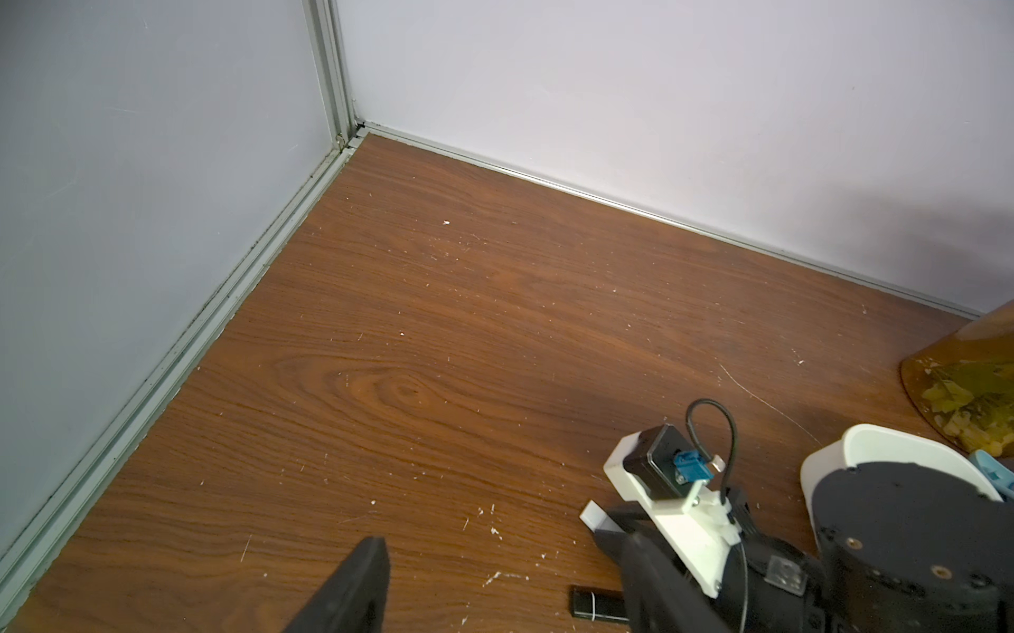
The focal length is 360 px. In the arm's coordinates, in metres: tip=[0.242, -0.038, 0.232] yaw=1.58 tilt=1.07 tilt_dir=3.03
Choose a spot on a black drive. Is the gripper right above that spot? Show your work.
Black drive: at (594, 602)
Going straight down, the gripper lands at: (448, 573)
Error right in the image ≈ 0.116 m
Error up in the image ≈ -0.019 m
Image right, in the arm's axes = (cos(yaw), sin(yaw)) = (cos(1.58), sin(1.58)) = (-0.009, 1.000)
Image up, in the arm's axes = (-sin(yaw), cos(yaw)) = (-1.000, -0.009)
Move = error right × image right + error up × image up = 0.116 × (-0.009, 1.000) + (-0.019) × (-1.000, -0.009) = (0.018, 0.116) m
Target = tip + move = (0.242, -0.038) + (0.018, 0.116) = (0.260, 0.078) m
Length of the move = √(0.018² + 0.116²) = 0.117 m
Lined up (within 0.02 m)? 0.117 ≥ 0.02, so no
